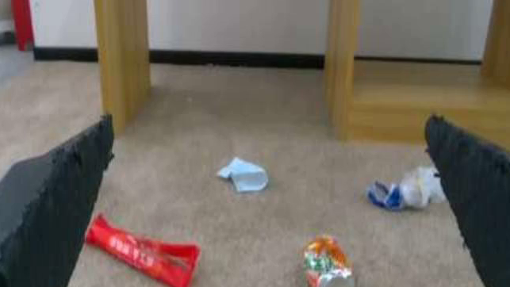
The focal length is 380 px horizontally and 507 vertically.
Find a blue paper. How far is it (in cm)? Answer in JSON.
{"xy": [248, 177], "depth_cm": 86.5}
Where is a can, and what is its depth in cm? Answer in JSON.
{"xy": [331, 277], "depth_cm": 58.7}
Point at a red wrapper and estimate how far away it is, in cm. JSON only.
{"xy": [169, 262], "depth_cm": 63.7}
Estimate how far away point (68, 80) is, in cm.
145.7
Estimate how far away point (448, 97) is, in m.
1.090
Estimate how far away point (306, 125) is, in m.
1.152
